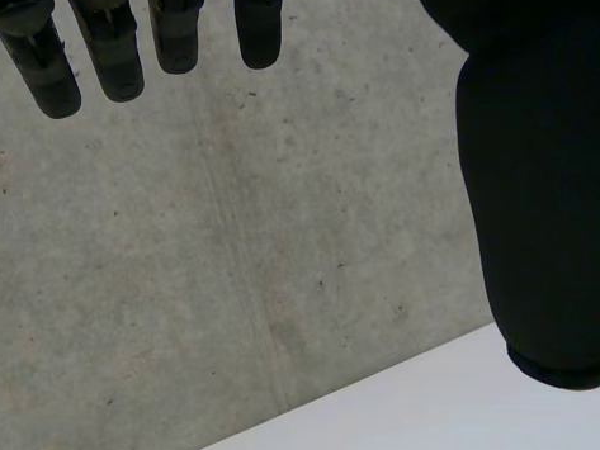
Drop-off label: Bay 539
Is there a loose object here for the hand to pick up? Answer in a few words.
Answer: No, none in view.
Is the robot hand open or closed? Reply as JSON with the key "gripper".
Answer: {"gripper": "open"}
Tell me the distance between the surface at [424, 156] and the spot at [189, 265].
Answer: approx. 403 mm
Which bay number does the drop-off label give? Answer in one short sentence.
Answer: The label gives bay 539.
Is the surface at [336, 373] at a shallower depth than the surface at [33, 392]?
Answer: no
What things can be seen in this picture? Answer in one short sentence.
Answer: There are the dark fingers of a robot hand, a speckled grey concrete-like surface and a plain white area.
